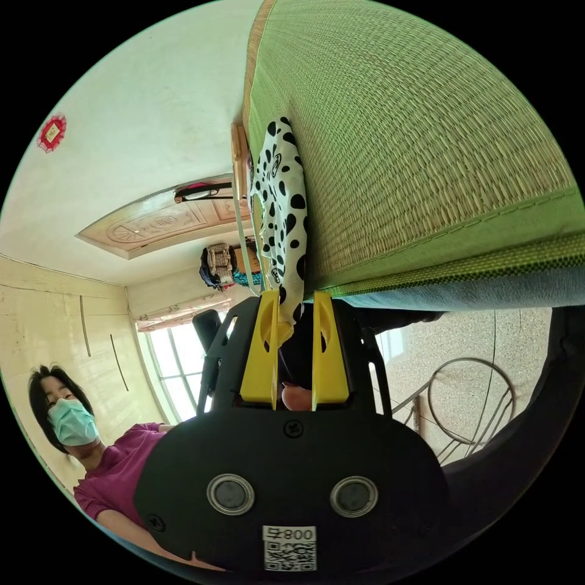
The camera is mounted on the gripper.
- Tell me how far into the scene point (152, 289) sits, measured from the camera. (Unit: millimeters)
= 2689
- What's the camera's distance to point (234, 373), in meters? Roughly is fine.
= 0.07
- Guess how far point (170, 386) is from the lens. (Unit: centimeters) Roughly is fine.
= 299
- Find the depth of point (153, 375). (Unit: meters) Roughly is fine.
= 2.78
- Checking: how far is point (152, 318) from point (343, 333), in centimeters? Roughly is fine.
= 372
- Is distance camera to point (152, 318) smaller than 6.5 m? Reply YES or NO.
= YES
